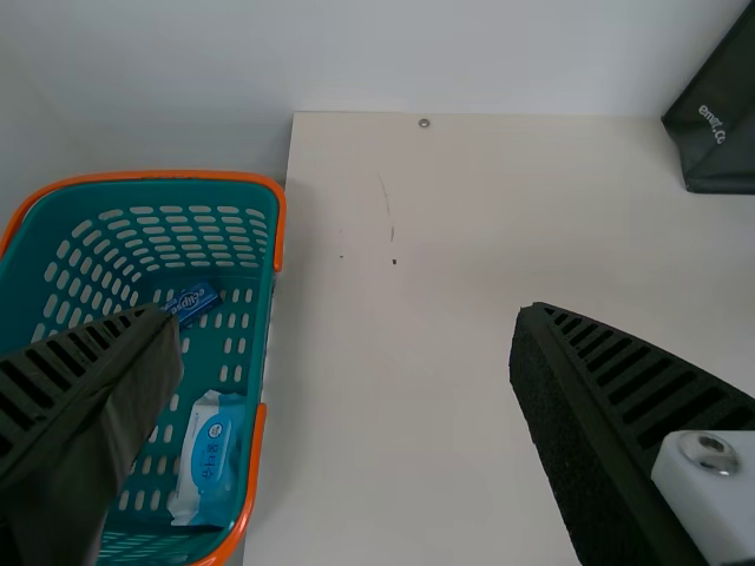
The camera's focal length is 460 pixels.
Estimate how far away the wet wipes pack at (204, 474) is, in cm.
48.4
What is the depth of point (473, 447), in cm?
41.3
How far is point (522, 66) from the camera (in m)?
0.546
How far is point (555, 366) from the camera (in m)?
0.091
